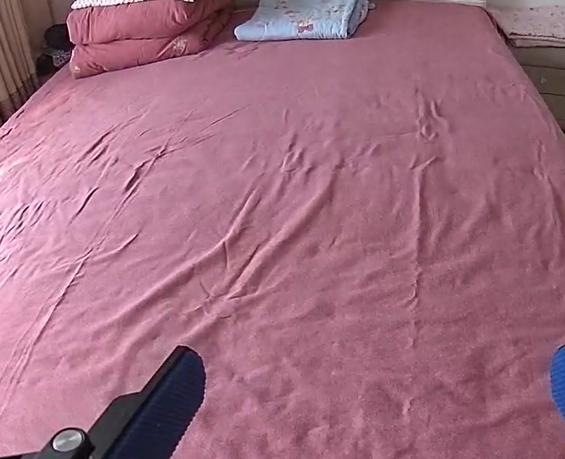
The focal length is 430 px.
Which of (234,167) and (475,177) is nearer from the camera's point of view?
(475,177)

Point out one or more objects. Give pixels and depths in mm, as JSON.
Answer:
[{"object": "pink sheet", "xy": [270, 216], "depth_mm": 774}, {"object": "blue folded blanket", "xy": [302, 15], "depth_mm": 1516}]

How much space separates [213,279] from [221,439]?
0.880ft

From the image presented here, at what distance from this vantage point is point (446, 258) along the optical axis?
62.7 cm

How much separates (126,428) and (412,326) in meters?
0.523

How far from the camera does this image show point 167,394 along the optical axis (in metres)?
0.103

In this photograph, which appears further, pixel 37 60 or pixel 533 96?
pixel 37 60

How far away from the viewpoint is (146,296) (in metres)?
0.681

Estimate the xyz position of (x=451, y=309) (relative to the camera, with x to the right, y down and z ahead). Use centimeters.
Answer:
(23.2, 11.3, 56.2)

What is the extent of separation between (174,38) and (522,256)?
144.3 centimetres

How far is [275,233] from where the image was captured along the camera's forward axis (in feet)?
2.431

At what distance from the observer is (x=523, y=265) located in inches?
23.18

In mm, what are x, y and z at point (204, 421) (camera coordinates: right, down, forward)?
(-110, 242, 511)

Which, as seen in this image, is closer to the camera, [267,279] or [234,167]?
[267,279]

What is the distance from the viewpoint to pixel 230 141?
3.252ft

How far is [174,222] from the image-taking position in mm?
811

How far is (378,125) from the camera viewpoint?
93.8 cm

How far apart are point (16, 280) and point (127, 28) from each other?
111.1 cm
